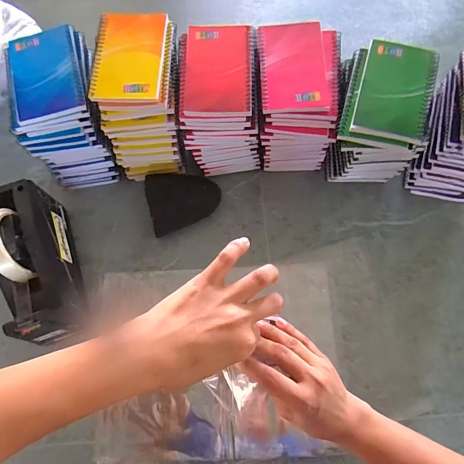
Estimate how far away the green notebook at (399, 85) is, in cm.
36.2
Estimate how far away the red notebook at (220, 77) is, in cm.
38.6
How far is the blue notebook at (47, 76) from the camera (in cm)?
38.8
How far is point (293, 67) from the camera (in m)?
0.39
